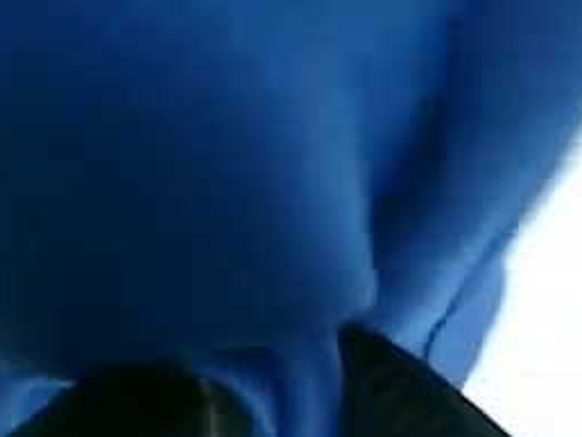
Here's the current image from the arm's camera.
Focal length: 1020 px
- What depth would a depth sensor at the camera report for the surface at x=100, y=329 in cm?
- 13.8 centimeters
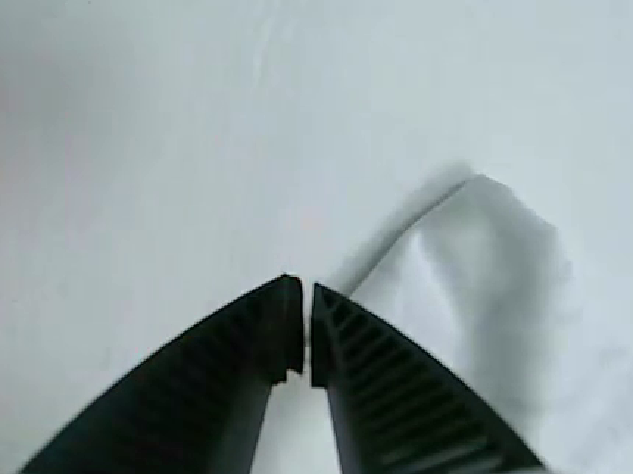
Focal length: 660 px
- What depth would a depth sensor at the camera report for the surface at x=43, y=354 in cm?
- 21.7 centimeters
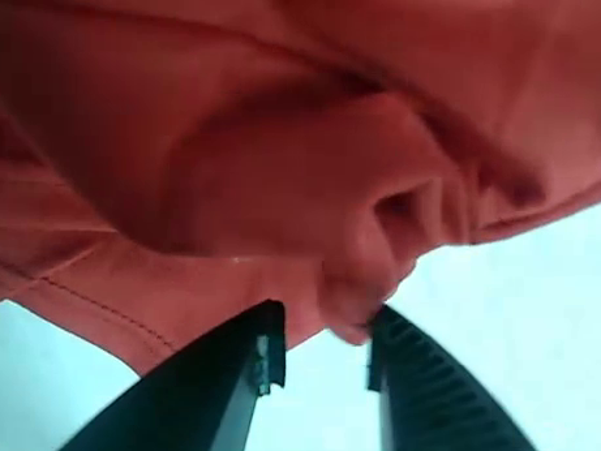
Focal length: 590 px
- What depth would a depth sensor at the camera report for the surface at x=52, y=368 in cm?
- 19.2 centimeters
